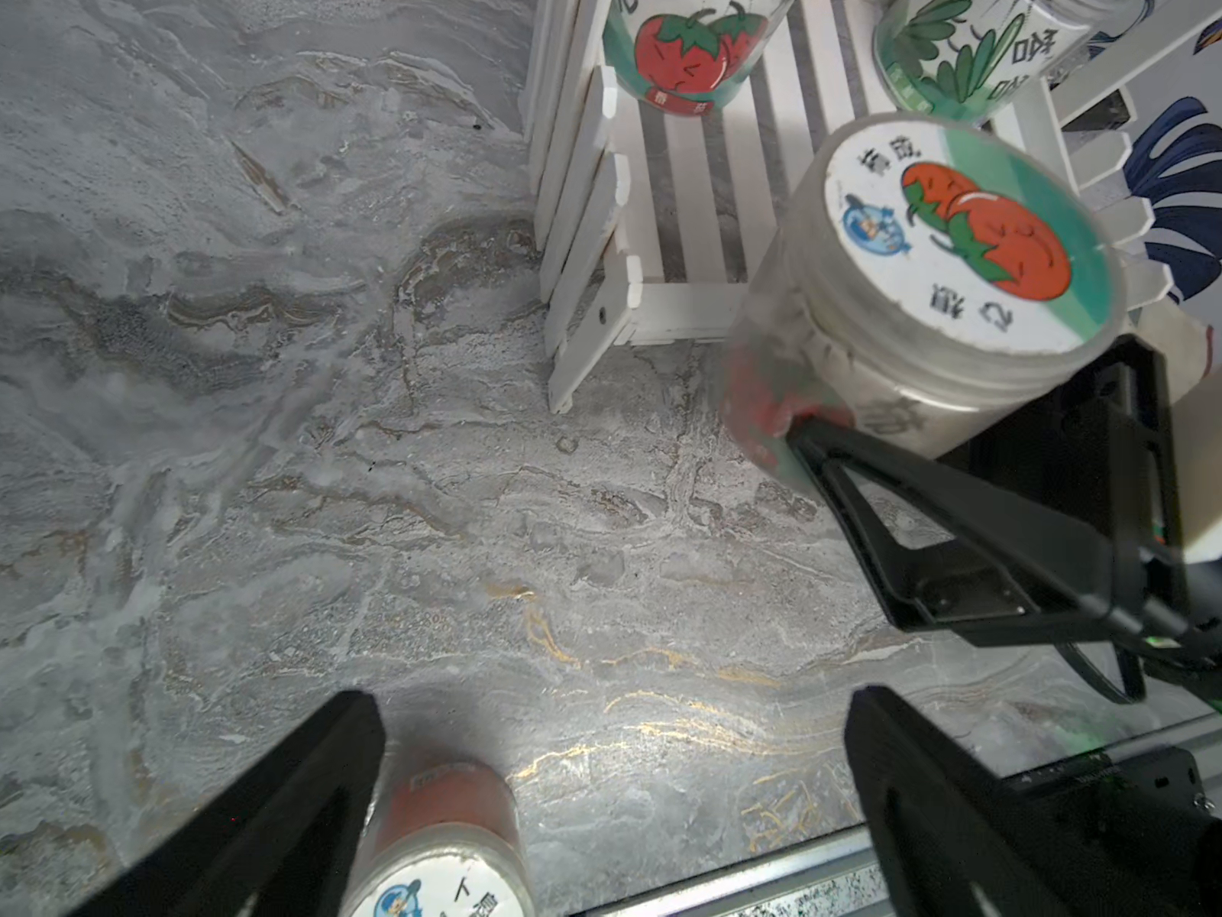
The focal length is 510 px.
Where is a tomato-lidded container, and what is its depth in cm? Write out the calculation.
Location: (934, 297)
Edge pixels: (813, 162), (976, 432)
Size in the image = √((976 − 813)² + (432 − 162)²) = 315 px
Real size ≈ 8.8 cm
Distance from the camera = focal length × real size / size in the image = 510 × 8.8 / 315 = 14.2 cm
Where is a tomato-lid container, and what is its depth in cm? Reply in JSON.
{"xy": [440, 861], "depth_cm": 20.3}
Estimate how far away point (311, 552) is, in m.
0.284
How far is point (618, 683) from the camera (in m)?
0.315
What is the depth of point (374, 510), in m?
0.296
